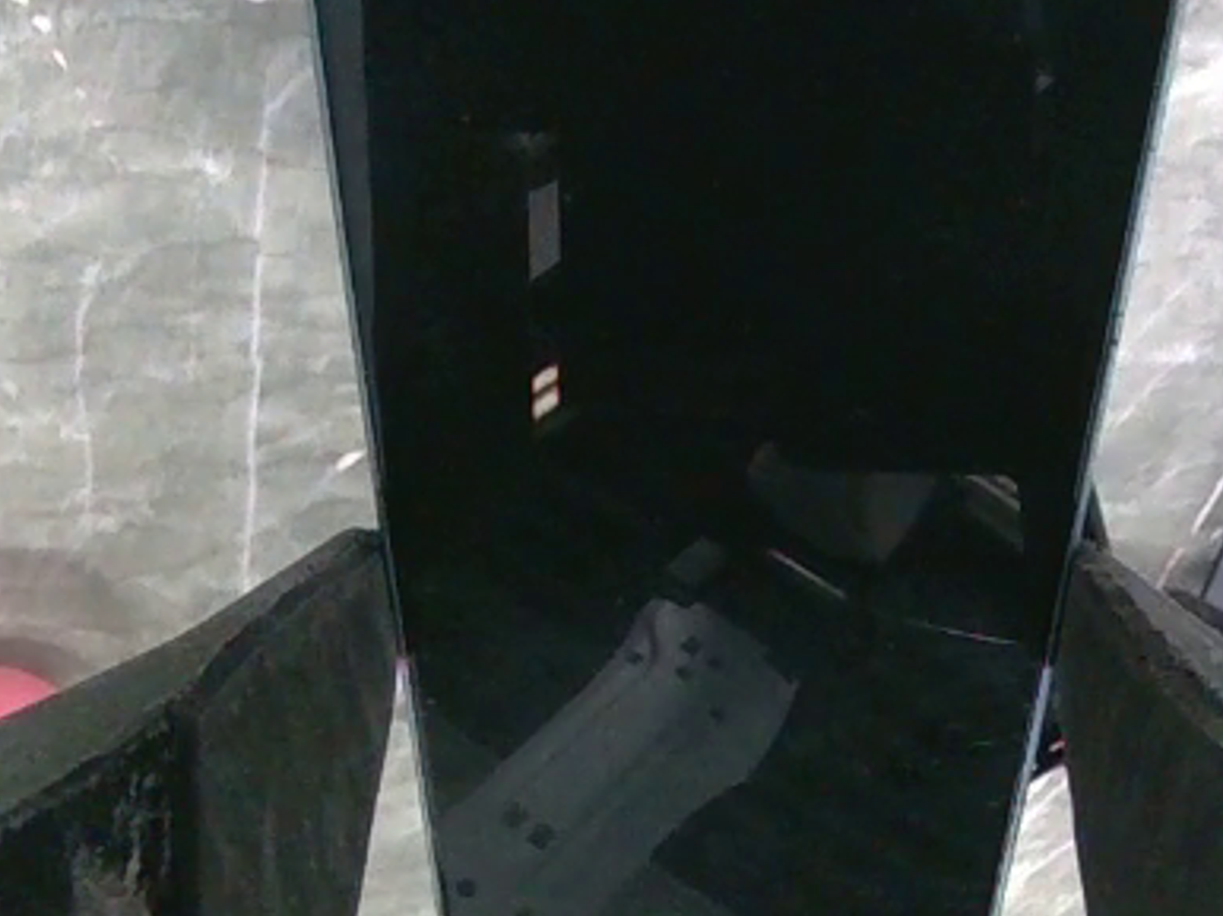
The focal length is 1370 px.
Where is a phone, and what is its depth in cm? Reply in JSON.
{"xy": [742, 30], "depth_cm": 11.8}
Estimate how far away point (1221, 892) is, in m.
0.094
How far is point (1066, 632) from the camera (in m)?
0.147
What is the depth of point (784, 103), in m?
0.122
